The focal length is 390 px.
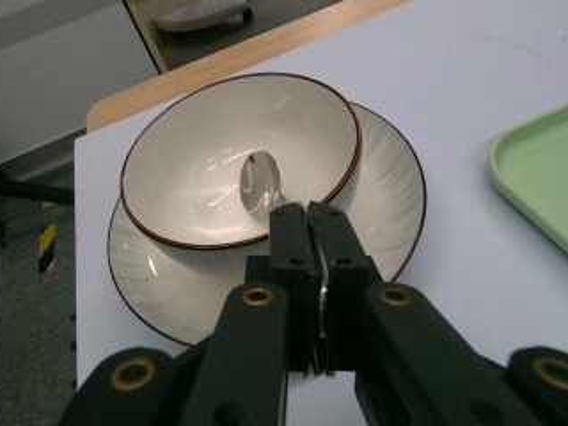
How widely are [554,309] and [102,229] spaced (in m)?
0.27

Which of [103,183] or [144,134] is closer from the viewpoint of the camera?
[144,134]

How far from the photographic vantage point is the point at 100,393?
5.2cm

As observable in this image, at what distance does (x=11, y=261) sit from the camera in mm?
1116

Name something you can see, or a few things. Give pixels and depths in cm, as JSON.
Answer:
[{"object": "plate", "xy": [394, 205], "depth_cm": 20.9}, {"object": "bowl", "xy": [190, 167], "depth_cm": 21.3}]

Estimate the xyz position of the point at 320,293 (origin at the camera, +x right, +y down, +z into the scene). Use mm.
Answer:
(8, 18, 85)

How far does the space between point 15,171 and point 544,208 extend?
153.1 centimetres

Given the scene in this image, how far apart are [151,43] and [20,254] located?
780mm

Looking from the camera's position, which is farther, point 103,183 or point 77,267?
point 103,183

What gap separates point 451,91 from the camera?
284 mm

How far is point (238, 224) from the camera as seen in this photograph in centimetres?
20.5

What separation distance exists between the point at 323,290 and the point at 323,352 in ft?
0.05

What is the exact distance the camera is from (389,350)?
0.06 m

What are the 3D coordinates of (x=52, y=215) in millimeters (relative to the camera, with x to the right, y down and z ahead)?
(-734, 9, 1180)

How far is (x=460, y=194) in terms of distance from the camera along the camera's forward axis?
0.23 metres

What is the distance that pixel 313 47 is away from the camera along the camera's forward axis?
0.36 metres

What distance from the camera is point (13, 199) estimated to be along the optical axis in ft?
4.13

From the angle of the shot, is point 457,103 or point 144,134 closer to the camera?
point 144,134
